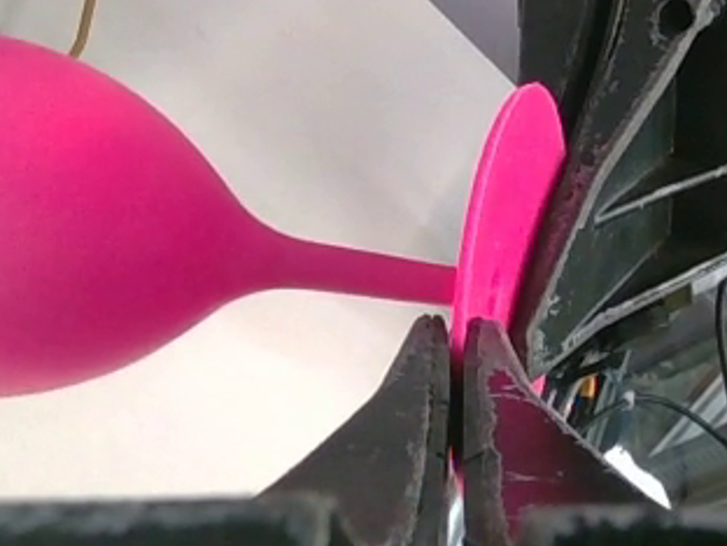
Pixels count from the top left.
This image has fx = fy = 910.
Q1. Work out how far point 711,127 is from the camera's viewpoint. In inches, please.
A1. approx. 8.2in

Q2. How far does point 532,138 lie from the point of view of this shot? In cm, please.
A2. approx. 16.3cm

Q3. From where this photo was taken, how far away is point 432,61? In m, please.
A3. approx. 0.746m

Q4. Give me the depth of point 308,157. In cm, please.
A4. approx. 60.9cm

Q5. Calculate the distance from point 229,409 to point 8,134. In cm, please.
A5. approx. 33.4cm

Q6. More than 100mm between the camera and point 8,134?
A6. yes

